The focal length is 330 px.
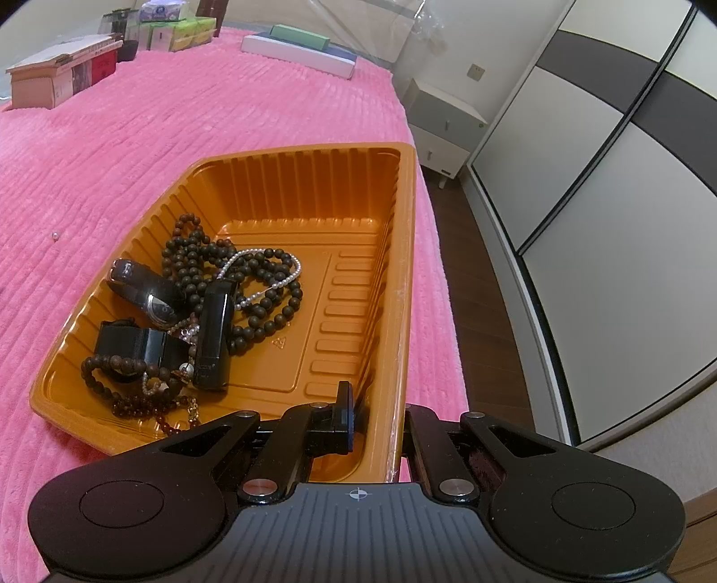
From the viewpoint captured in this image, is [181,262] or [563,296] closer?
[181,262]

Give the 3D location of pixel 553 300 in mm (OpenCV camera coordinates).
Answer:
(716, -36, 1096)

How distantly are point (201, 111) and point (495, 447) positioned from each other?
56.3 centimetres

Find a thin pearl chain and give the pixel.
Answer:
(280, 284)

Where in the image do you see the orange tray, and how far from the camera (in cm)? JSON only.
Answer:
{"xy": [287, 166], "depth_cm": 26.1}

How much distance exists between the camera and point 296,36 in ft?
2.54

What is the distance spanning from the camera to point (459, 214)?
5.297ft

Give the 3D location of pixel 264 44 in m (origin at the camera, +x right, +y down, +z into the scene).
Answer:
(-0.275, -0.764, 0.712)

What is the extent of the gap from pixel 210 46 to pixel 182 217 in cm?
88.8

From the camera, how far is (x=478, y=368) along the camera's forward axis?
104.6 centimetres

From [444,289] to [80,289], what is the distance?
0.35 meters

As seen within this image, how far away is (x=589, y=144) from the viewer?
0.96 meters

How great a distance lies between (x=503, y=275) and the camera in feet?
4.45

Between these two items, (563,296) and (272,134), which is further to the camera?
(563,296)

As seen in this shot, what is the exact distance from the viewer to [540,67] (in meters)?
1.25

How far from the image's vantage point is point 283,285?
22.0 centimetres

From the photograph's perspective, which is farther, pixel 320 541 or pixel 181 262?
pixel 181 262

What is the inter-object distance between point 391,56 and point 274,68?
1.04 meters

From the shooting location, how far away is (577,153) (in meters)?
1.02
